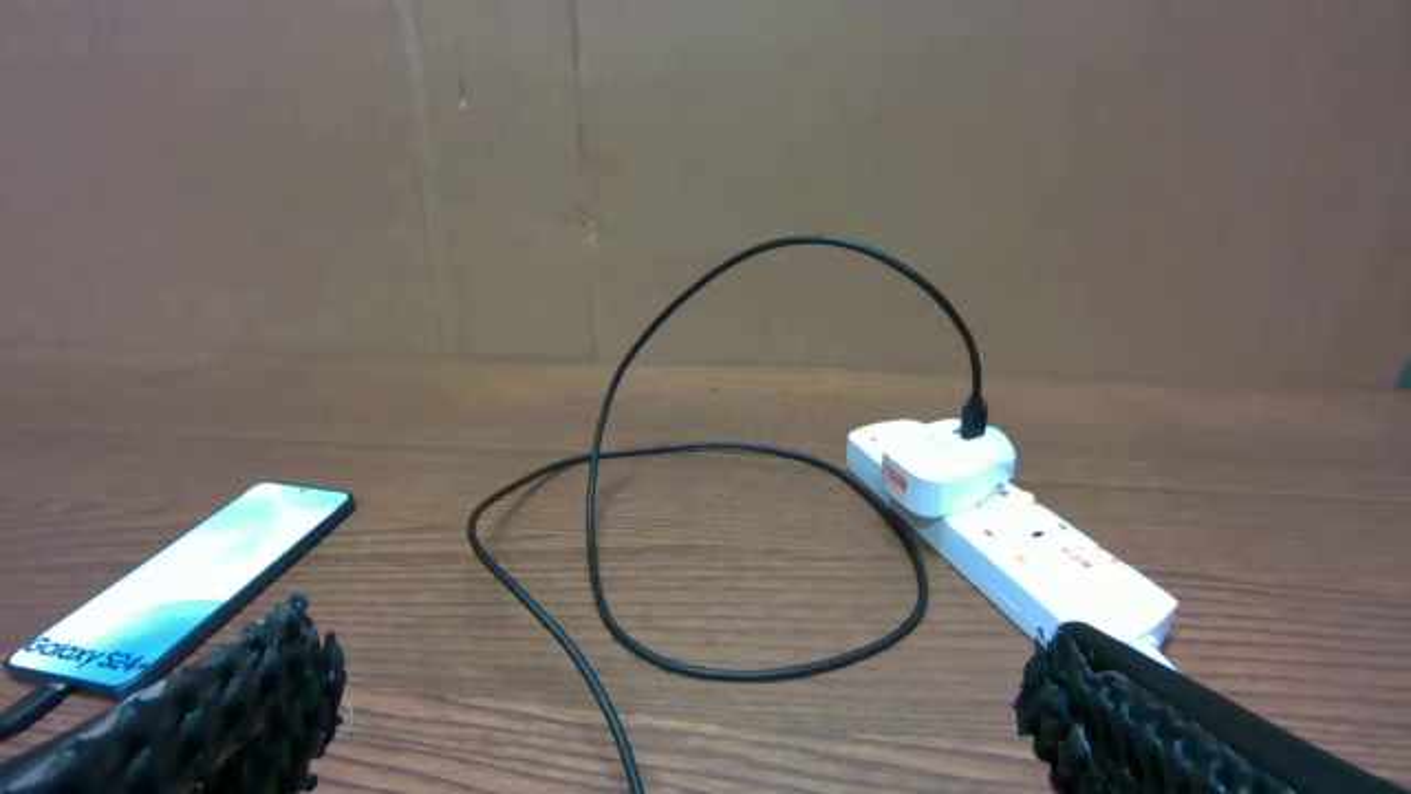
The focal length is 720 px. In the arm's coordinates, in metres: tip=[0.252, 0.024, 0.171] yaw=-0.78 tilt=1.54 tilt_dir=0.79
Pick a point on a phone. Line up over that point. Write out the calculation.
Phone: pixel (111, 649)
Where the gripper would land: below the picture
Error right in the picture ≈ -0.281 m
Error up in the picture ≈ 0.175 m
Picture right, in the arm's axes = (cos(yaw), sin(yaw)) = (cos(-0.78), sin(-0.78)) = (0.711, -0.703)
Picture up, in the arm's axes = (-sin(yaw), cos(yaw)) = (0.703, 0.711)
Move = error right × picture right + error up × picture up = -0.281 × (0.711, -0.703) + 0.175 × (0.703, 0.711) = (-0.077, 0.322) m
New position = tip + move = (0.252, 0.024) + (-0.077, 0.322) = (0.175, 0.346) m
Length of the move = √((-0.077)² + 0.322²) = 0.331 m
Lined up already (within 0.02 m)? 0.331 ≥ 0.02, so no
